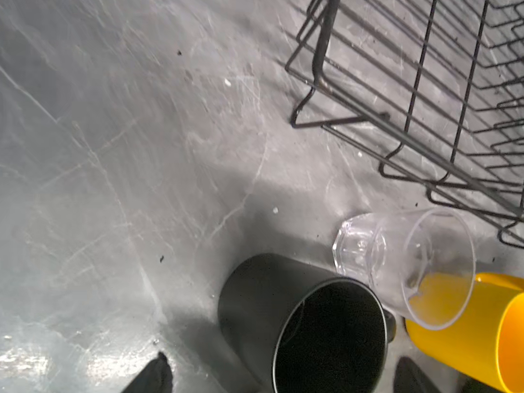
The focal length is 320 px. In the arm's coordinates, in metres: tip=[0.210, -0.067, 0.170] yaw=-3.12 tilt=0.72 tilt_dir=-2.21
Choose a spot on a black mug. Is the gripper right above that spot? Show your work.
Black mug: at (322, 330)
Spot straight below the gripper: (175, 286)
Gap right in the image ≈ 0.101 m
Gap up in the image ≈ -0.034 m
Image right, in the arm's axes = (cos(yaw), sin(yaw)) = (cos(-3.12), sin(-3.12)) = (-1.000, -0.022)
Image up, in the arm's axes = (-sin(yaw), cos(yaw)) = (0.022, -1.000)
Move = gap right × image right + gap up × image up = 0.101 × (-1.000, -0.022) + (-0.034) × (0.022, -1.000) = (-0.102, 0.032) m
Target = tip + move = (0.210, -0.067) + (-0.102, 0.032) = (0.108, -0.035) m
Length of the move = √((-0.102)² + 0.032²) = 0.107 m
Lined up (within 0.02 m)? 0.107 ≥ 0.02, so no
